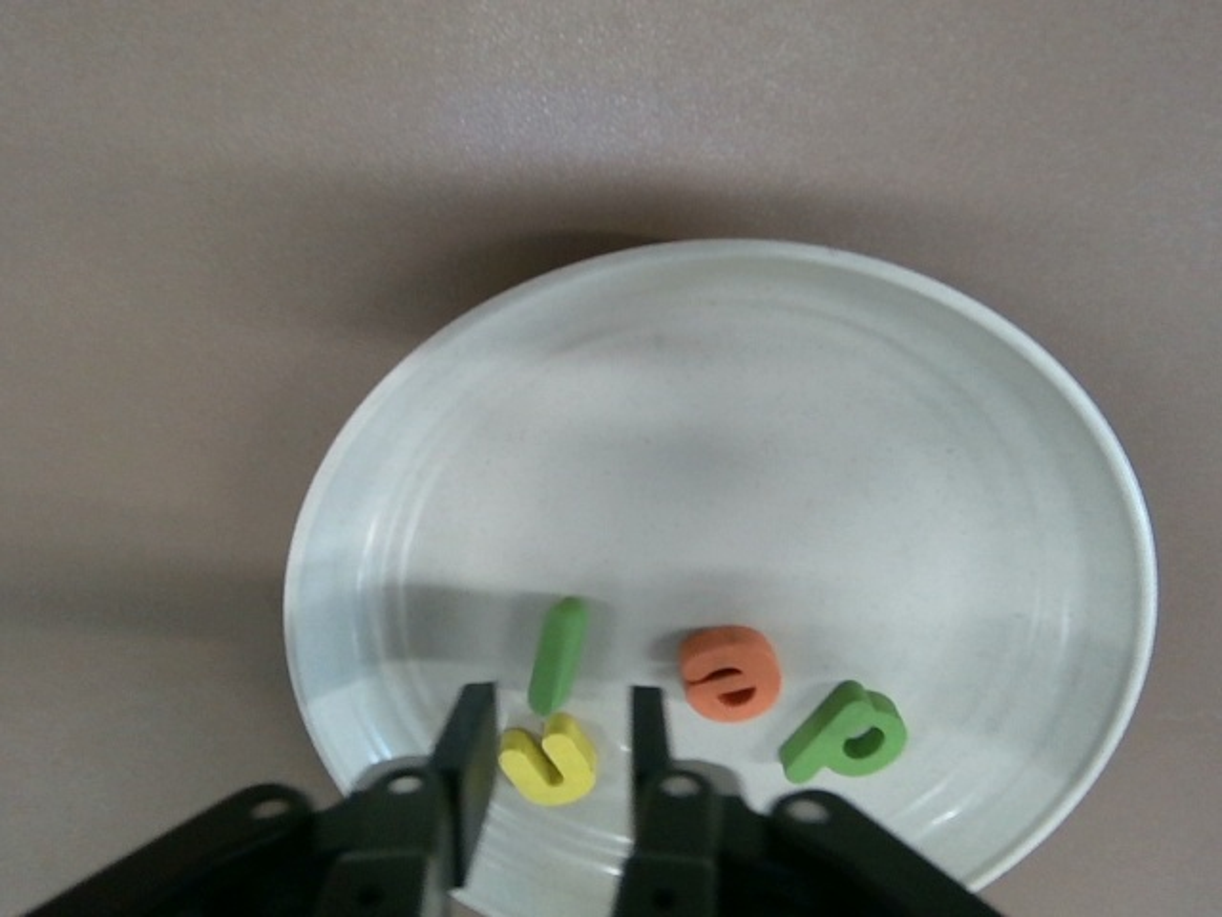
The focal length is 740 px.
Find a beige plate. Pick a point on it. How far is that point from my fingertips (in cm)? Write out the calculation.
Where the fingertips would meet: pixel (567, 730), depth ≈ 16.4 cm
Beige plate: pixel (762, 346), depth ≈ 16.3 cm
Ahead = object depth - fingertip depth = 16.3 - 16.4 = -0.1 cm
Right of the fingertips ≈ 4.3 cm
Down from the fingertips ≈ -8.5 cm
Distance = √(ahead² + right² + down²) = √((-0.1)² + 4.3² + (-8.5)²) = 9.5 cm
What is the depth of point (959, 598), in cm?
18.7
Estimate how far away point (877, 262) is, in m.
0.14
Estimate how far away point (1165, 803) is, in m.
0.21
